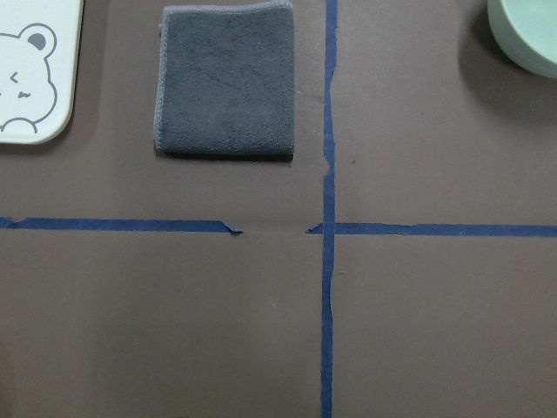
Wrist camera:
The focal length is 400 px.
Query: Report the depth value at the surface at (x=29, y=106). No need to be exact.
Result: 14 in
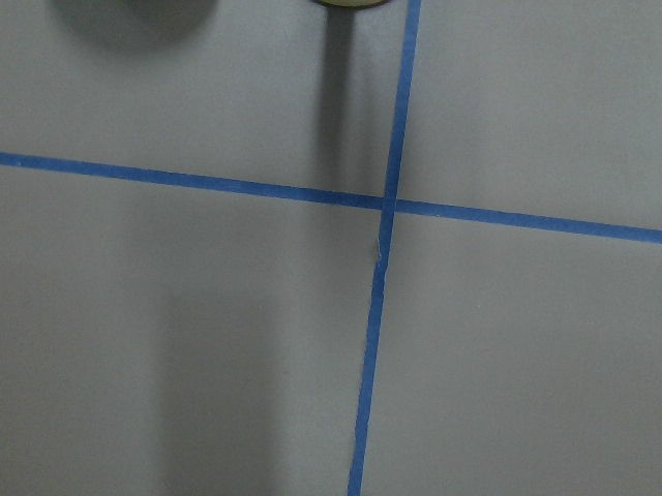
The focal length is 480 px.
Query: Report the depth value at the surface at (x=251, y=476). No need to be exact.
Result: 15 in
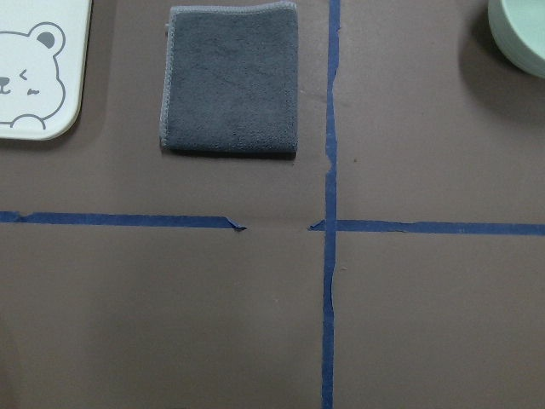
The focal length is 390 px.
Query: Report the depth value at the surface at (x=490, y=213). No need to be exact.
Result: 14 in
